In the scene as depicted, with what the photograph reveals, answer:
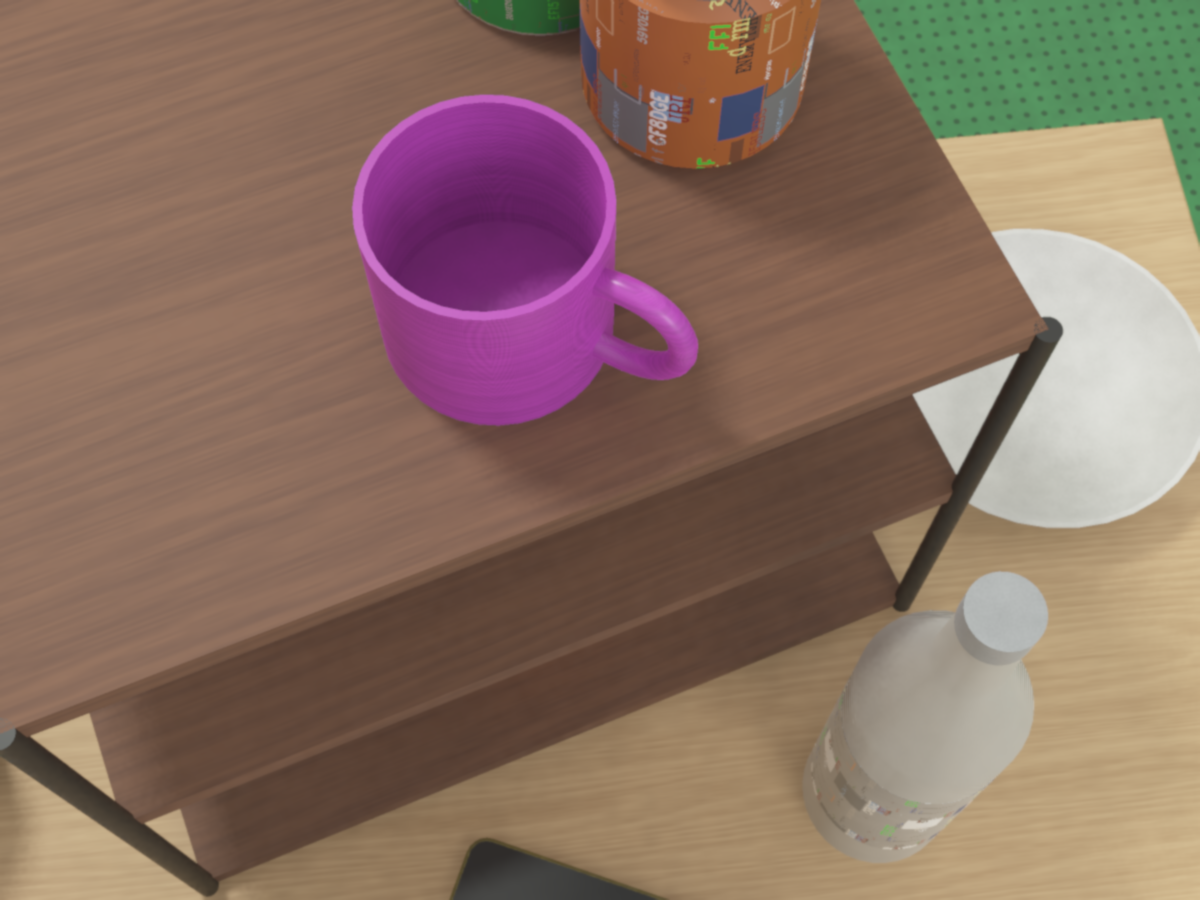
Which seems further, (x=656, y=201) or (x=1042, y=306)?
(x=1042, y=306)

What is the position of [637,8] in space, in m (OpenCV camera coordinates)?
(0.013, -0.149, 0.552)

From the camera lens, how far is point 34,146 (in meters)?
0.638

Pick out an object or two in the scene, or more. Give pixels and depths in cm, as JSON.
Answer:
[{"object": "bowl", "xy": [1088, 395], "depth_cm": 94.7}, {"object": "mug", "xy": [496, 245], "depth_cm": 61.6}]

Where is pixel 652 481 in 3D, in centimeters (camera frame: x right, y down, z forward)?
(1.9, 1.1, 58.2)

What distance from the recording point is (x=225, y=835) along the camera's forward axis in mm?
837

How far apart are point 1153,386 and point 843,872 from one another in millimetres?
332

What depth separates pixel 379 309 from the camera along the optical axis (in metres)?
0.555

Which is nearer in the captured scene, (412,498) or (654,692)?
(412,498)

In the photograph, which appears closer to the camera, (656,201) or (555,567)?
(656,201)

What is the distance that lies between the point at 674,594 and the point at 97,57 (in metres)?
0.329

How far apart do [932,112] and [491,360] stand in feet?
5.265

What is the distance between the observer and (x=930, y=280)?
2.017 ft

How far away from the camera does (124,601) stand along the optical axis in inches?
22.19

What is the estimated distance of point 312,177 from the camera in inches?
24.90

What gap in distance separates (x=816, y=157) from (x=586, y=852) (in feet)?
1.296

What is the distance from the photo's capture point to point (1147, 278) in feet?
3.094

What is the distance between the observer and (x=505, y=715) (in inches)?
33.93
